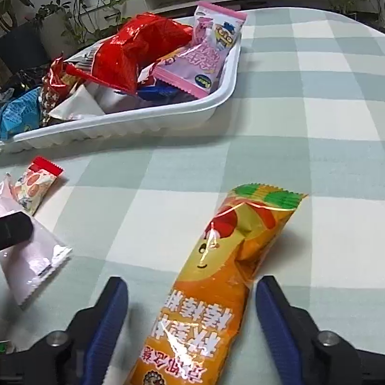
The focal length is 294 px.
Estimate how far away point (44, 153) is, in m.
0.252
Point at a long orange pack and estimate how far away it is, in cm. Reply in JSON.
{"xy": [216, 306], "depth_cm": 10.8}
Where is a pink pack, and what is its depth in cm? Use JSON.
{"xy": [31, 254], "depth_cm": 16.2}
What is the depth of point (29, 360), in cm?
6.2
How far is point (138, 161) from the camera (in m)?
0.205
